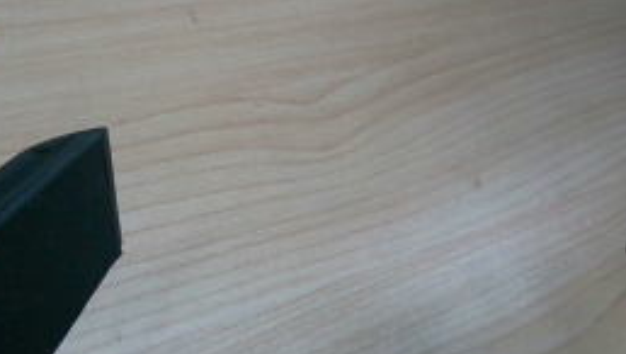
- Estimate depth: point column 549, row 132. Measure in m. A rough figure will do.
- Point column 549, row 132 sits about 0.19 m away.
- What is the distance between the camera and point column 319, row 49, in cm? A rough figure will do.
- Its depth is about 22 cm.
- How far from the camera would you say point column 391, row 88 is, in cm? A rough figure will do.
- Maybe 20 cm.
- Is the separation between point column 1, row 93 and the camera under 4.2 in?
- No
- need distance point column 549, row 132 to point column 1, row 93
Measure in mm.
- Estimated: 201 mm.
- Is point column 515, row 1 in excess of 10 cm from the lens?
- Yes
